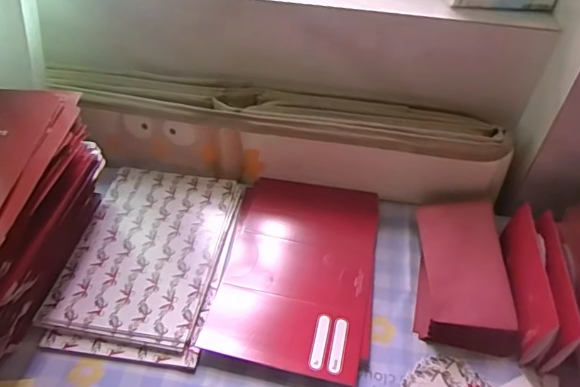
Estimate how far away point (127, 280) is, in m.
0.586
